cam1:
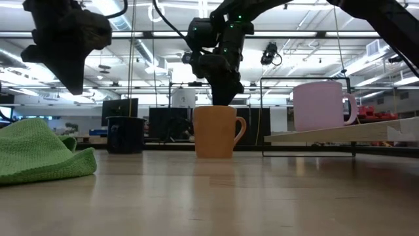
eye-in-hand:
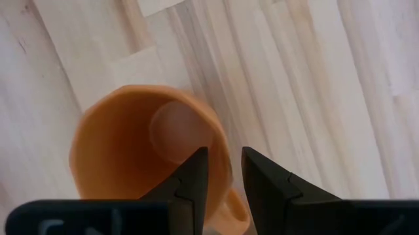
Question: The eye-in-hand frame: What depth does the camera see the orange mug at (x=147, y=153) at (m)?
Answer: 0.191 meters

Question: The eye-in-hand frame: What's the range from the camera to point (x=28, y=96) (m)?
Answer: 0.213 meters

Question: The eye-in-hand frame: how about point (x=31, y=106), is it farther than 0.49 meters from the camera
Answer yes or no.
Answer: No

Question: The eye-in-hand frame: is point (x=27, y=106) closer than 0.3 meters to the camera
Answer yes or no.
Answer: Yes

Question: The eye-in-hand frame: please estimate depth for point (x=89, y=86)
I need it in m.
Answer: 0.207 meters

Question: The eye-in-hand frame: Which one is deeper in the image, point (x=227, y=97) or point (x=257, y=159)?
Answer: Point (x=227, y=97)

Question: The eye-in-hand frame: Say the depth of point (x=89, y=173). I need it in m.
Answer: 0.123 meters

